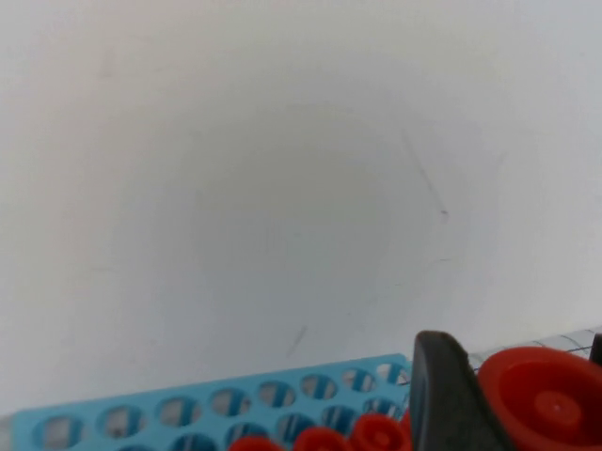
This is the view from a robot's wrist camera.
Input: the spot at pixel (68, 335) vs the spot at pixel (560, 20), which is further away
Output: spot at pixel (560, 20)
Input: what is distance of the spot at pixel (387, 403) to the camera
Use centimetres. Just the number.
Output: 38.0
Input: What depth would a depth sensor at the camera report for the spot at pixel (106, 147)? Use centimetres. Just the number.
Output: 29.9
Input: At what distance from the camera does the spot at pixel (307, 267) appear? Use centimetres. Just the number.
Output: 40.0
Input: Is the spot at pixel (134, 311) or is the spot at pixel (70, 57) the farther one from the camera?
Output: spot at pixel (134, 311)
